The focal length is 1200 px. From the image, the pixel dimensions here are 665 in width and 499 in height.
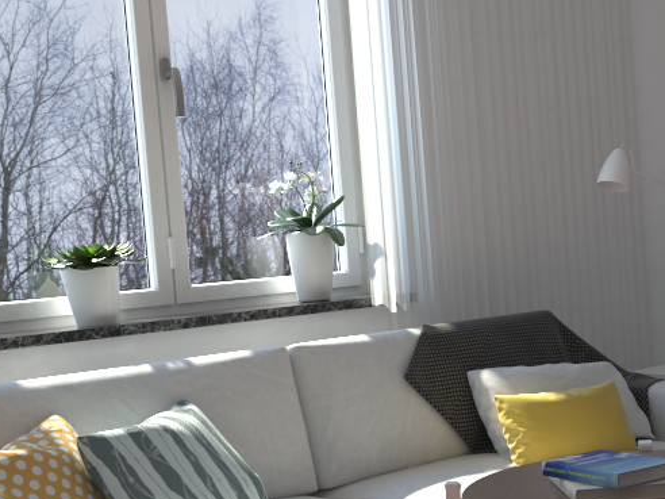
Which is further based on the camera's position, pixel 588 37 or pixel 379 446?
pixel 588 37

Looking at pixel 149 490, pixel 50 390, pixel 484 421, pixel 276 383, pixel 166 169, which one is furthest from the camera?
pixel 166 169

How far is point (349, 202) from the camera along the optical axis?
4086mm

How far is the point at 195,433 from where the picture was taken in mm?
2781

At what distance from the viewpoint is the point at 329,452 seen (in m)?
3.24

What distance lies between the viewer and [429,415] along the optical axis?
343cm

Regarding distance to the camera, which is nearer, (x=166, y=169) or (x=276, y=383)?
(x=276, y=383)

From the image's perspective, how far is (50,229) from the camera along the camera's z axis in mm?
3497

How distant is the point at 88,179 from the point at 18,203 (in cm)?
23

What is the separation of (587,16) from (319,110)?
109cm

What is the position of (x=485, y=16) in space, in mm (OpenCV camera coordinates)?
(519, -782, 4081)

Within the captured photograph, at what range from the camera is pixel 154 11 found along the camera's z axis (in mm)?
3687

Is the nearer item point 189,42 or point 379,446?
point 379,446

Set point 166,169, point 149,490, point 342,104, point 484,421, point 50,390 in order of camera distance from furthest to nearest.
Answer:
1. point 342,104
2. point 166,169
3. point 484,421
4. point 50,390
5. point 149,490

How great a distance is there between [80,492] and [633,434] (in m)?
1.58

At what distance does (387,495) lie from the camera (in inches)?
121

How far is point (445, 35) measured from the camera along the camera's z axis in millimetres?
3973

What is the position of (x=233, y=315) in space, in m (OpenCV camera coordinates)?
(-0.29, 0.19, 3.51)

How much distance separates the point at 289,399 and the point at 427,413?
452 mm

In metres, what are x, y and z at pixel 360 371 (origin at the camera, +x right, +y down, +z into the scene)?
(0.08, 0.34, 3.35)

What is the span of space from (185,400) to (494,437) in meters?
0.94

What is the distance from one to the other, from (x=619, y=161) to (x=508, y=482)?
1.99 metres

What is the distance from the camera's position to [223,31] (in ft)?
12.7
